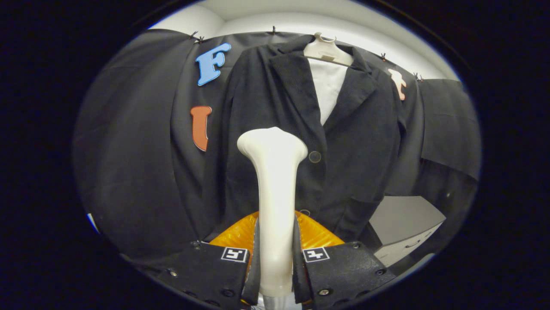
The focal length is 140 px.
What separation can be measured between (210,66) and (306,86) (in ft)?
2.24

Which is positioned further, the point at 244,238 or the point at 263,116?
the point at 263,116

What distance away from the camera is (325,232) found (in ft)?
0.29

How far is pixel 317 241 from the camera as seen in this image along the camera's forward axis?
0.08m

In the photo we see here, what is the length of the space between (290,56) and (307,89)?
0.266ft

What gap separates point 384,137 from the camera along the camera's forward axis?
203 millimetres

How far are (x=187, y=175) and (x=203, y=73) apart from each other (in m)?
0.67

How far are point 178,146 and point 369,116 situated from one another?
2.698 feet

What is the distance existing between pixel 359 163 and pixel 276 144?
0.565 ft

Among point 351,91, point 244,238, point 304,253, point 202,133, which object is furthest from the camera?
point 202,133

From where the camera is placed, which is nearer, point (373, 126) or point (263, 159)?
point (263, 159)

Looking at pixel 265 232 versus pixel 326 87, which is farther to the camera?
pixel 326 87

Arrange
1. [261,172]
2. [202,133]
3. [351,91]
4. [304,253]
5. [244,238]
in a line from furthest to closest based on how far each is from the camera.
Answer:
[202,133]
[351,91]
[261,172]
[244,238]
[304,253]

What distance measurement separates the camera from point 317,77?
193 millimetres

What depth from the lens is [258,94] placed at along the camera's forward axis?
0.658ft

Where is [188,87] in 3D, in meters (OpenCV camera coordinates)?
(-0.497, -0.437, 0.542)

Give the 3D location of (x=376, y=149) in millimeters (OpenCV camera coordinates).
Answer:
(179, -16, 209)

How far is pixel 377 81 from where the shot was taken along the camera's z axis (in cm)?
17.9

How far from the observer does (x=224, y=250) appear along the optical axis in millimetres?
57

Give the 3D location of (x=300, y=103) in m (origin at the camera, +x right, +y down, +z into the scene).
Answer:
(0.032, -0.091, 0.191)

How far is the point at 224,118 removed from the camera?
0.22m

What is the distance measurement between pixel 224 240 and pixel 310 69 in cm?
28.4

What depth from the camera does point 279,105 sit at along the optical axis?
0.646ft
